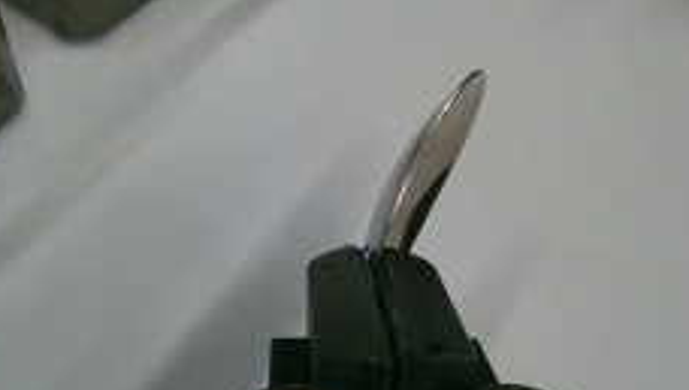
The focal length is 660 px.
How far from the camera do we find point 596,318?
7.13 inches

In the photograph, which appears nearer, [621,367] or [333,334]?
[333,334]

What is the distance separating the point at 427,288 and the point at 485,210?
0.347 feet

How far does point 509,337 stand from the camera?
0.566 feet

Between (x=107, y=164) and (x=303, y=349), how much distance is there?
0.114 meters

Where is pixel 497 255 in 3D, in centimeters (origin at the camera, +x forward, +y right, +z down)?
(18.7, 4.3, 1.7)

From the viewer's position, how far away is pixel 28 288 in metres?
0.155

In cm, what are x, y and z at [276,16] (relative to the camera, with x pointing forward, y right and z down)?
(22.9, -2.3, -6.0)

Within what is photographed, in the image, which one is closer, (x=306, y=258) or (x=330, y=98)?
(x=306, y=258)

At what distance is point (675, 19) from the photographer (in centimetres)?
27.0

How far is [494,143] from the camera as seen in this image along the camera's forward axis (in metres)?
0.212

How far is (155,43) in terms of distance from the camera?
0.211 m

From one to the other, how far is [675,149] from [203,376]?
0.564 feet

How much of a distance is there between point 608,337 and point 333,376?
0.409 feet

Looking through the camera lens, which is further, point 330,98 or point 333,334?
point 330,98

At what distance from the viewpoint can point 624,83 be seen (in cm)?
24.2

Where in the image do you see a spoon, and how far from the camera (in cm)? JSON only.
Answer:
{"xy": [424, 170], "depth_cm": 12.6}

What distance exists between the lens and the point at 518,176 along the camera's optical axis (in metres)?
0.206
